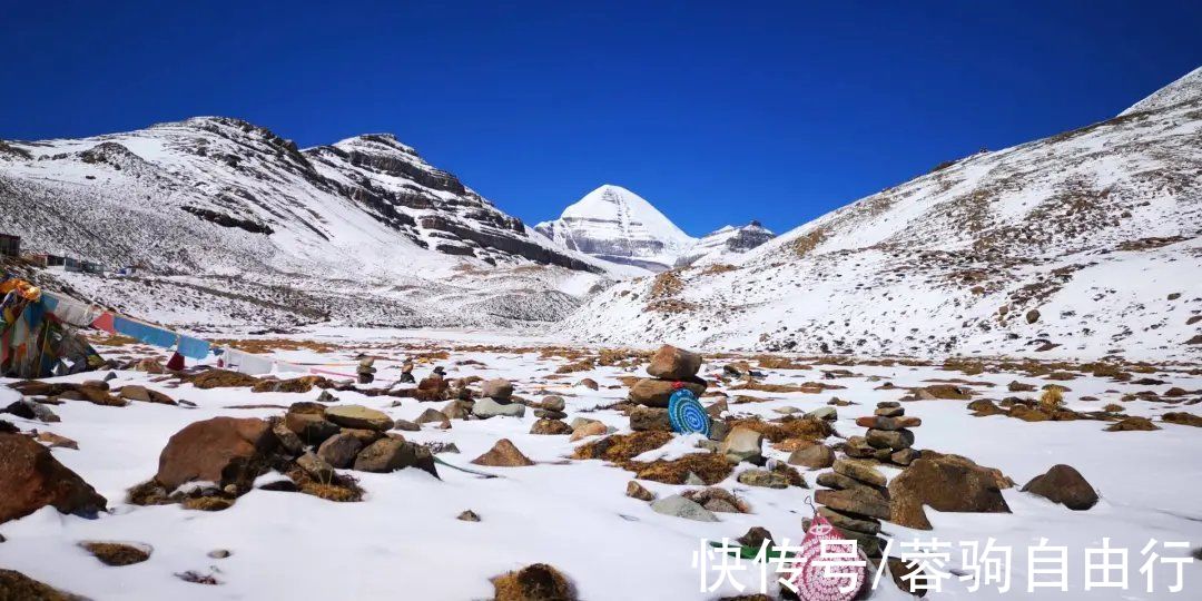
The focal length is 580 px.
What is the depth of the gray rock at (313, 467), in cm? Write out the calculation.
Opposite edges: (298, 457), (331, 481)
Physical size ~ 34.6 cm
Apparent size = sqrt((331 - 298)**2 + (481 - 457)**2) = 41 px
Depth = focal length * physical size / apparent size = 580 * 34.6 / 41 = 489.5 cm
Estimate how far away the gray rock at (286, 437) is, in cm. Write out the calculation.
Opposite edges: (273, 422), (302, 455)
Physical size ~ 38.8 cm
Apparent size = sqrt((302 - 273)**2 + (455 - 422)**2) = 44 px
Depth = focal length * physical size / apparent size = 580 * 38.8 / 44 = 511.5 cm
